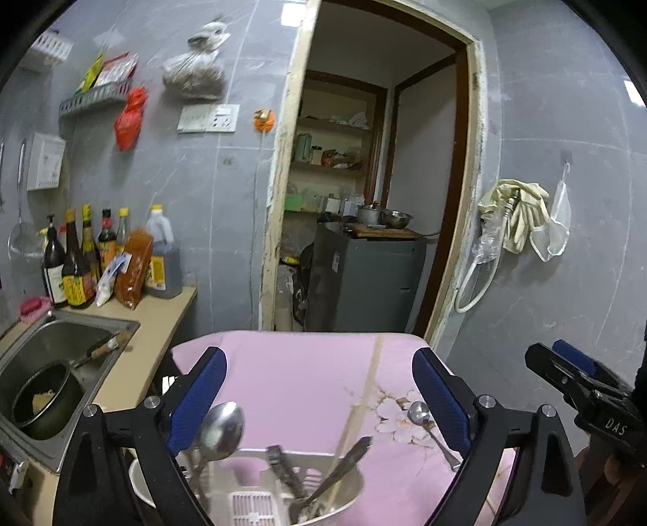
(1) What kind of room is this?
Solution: A kitchen
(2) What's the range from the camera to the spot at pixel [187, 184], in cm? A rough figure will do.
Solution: 59
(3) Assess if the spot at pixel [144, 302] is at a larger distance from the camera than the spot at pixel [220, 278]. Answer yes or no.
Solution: No.
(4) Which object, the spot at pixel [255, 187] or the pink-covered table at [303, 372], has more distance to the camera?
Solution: spot at pixel [255, 187]
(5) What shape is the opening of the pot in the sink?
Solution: The pot's opening is round.
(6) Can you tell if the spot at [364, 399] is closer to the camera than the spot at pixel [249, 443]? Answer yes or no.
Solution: No.
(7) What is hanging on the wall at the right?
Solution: Pale cloths or gloves and a white hose are hanging there.
